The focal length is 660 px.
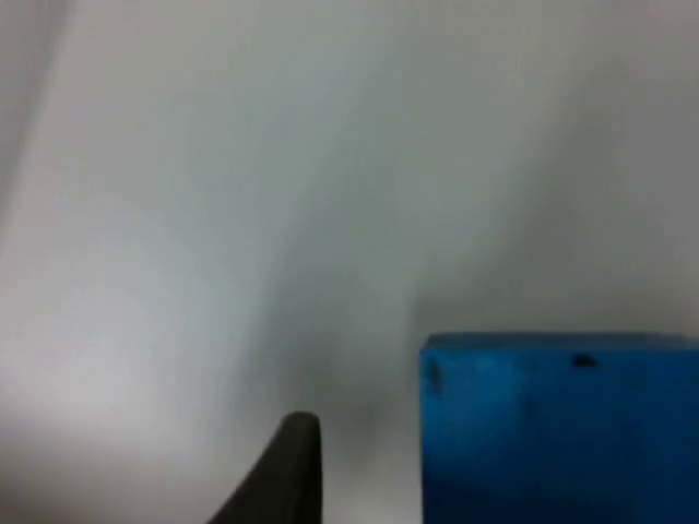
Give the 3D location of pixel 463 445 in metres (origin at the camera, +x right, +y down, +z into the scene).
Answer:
(0.019, 0.027, 0.108)

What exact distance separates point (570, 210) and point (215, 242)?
9.2 centimetres

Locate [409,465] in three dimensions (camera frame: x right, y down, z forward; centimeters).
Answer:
(1.5, 4.6, 16.7)

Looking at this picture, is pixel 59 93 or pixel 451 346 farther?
pixel 59 93

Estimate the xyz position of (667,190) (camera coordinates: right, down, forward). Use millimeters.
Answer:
(79, -22, 166)

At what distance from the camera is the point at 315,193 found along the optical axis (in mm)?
176

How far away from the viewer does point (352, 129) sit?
176mm

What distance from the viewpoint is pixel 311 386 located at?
0.171 meters

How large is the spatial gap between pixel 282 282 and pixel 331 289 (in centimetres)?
1.3

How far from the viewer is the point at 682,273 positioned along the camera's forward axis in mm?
164

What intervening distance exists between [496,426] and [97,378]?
0.115m

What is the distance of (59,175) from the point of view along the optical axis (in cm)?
18.5

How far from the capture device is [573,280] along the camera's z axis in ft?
0.546

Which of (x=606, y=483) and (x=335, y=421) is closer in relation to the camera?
(x=606, y=483)

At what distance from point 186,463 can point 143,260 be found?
55 millimetres

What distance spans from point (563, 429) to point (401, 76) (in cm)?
10.7

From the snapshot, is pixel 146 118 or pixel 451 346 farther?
pixel 146 118

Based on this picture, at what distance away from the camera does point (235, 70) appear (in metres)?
0.181

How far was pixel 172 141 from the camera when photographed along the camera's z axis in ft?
0.596

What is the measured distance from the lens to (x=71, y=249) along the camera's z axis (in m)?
0.182
